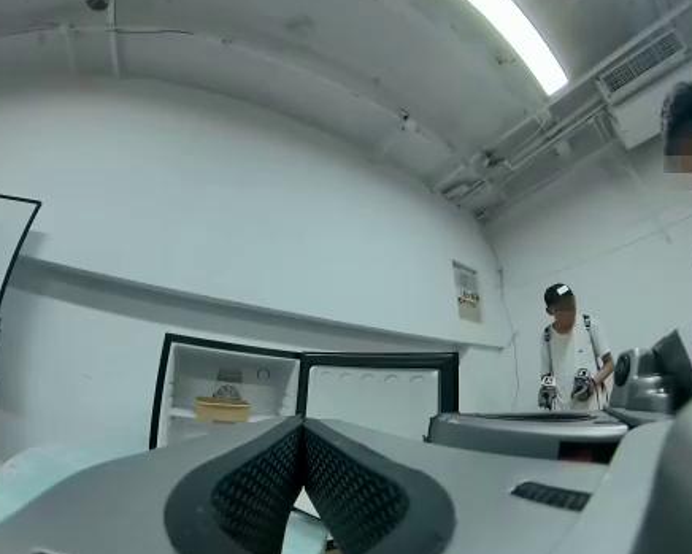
What distance is the container at x=222, y=405 from the camera at in metres?
Depth: 0.55 metres.
I need the actual distance from the container at x=222, y=405 to the surface at x=281, y=100, not the on-screen one. Report lengths in metres.
Best guess: 2.04 metres.
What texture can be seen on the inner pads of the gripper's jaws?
The pads have a dark, bumpy grid-like texture.
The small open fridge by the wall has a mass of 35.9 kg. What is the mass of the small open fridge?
35.9 kg
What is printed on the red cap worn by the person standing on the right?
The cap is not red; it is black, with a small white patch on the front.
Estimate depth: the surface at x=281, y=100. Report lengths in metres.
Roughly 1.61 metres from the viewpoint.
Tell me the distance from the camera to the surface at x=159, y=116. Report lengths in metres.
1.14 metres from the camera.
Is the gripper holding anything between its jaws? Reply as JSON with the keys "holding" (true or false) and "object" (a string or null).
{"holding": false, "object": null}
